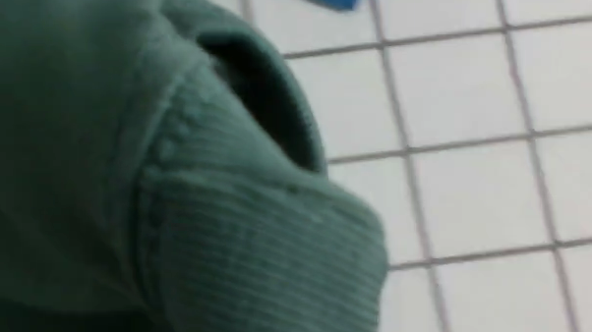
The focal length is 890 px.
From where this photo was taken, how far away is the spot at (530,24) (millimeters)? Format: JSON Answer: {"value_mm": 332}
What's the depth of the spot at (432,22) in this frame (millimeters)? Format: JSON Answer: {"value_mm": 326}
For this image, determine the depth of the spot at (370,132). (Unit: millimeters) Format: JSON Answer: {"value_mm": 322}
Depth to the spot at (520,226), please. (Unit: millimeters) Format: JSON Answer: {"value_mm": 330}
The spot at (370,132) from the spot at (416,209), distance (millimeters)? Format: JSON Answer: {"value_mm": 32}
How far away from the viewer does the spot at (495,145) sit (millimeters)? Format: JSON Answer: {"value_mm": 329}
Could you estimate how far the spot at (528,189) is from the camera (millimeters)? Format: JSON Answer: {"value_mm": 330}
